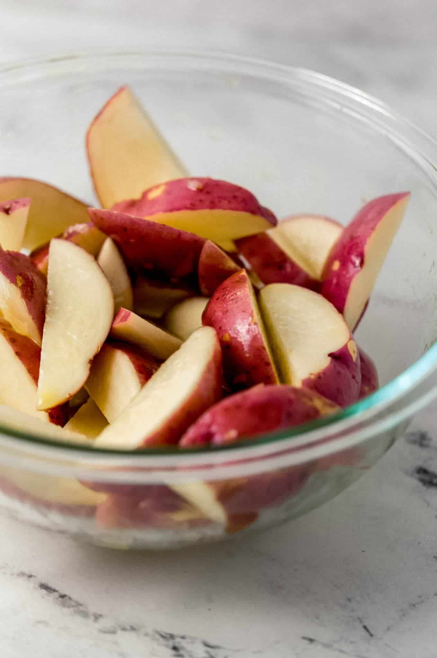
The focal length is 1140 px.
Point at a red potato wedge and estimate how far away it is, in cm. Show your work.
Pixel: (72, 322)
Edges: (60, 403), (81, 248)
Apparent size = sqrt((81 - 60)^2 + (403 - 248)^2) = 156 px
Physical size: about 5.9 cm
Distance = focal length * physical size / apparent size = 1140 * 5.9 / 156 = 43.1 cm
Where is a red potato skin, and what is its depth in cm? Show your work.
Pixel: (195, 199)
Edges: (116, 204), (272, 213)
Apparent size = sqrt((272 - 116)^2 + (213 - 204)^2) = 156 px
Physical size: about 6.4 cm
Distance = focal length * physical size / apparent size = 1140 * 6.4 / 156 = 46.8 cm
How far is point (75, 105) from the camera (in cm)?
55.5
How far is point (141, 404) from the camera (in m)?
0.392
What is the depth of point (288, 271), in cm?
48.5
